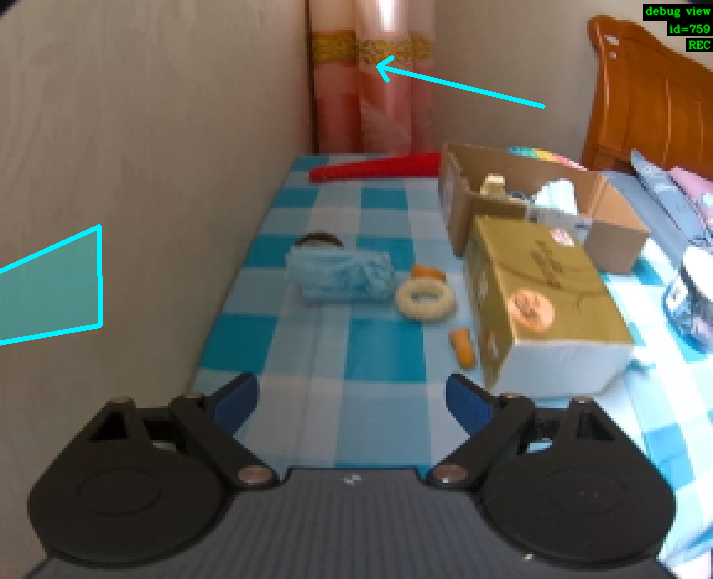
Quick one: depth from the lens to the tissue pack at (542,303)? about 17.6 cm
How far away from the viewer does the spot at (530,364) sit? about 16.9 cm
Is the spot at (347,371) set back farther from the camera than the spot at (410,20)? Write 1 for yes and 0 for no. 0
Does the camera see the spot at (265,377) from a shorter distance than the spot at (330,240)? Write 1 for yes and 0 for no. 1
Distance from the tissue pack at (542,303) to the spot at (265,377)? about 18.6 cm
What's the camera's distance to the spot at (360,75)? about 49.9 cm
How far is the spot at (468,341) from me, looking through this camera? about 22.4 cm
